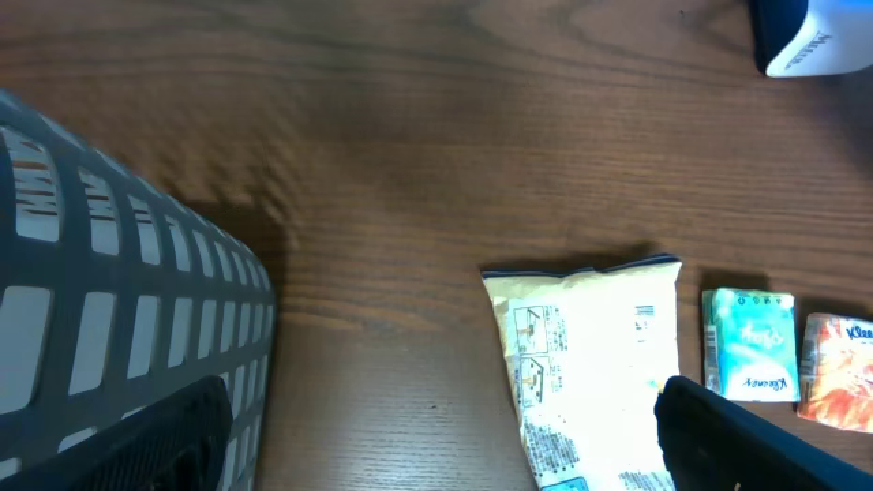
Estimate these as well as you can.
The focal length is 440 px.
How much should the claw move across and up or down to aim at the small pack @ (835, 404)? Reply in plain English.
I'd say 0.263 m to the right and 0.150 m down.
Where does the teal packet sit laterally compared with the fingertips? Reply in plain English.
It comes to 0.207 m to the right.
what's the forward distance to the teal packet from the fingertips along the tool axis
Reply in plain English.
That'd be 0.160 m.
